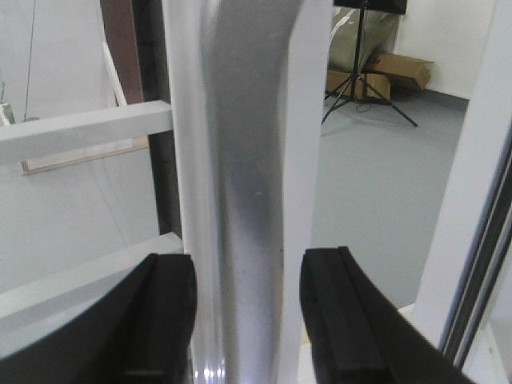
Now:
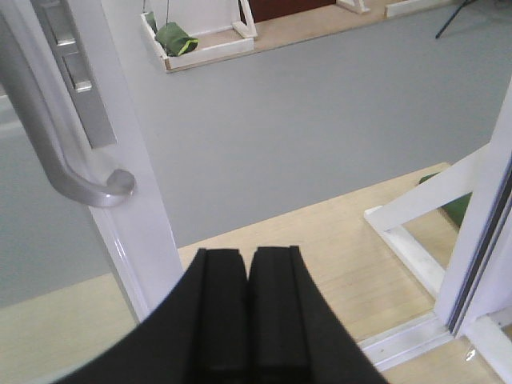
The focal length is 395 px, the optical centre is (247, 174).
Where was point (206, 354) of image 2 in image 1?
on the gripper
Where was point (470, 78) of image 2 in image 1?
[348, 181]
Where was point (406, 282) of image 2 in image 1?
out of view
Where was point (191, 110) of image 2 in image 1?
[49, 224]
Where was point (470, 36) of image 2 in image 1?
[341, 137]
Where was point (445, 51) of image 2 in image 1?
[321, 152]
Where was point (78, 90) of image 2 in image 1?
out of view
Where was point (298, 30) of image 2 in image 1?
hidden
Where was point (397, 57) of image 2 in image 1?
hidden
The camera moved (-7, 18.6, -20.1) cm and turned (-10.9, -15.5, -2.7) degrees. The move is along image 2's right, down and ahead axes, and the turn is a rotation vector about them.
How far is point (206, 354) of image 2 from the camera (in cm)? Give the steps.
Same point in image 1: it moves with the camera, so can't triangulate
Depth by eye ≈ 7.7 cm
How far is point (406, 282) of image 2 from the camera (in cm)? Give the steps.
Same point in image 1: out of view, so can't triangulate
Depth by eye ≈ 115.4 cm
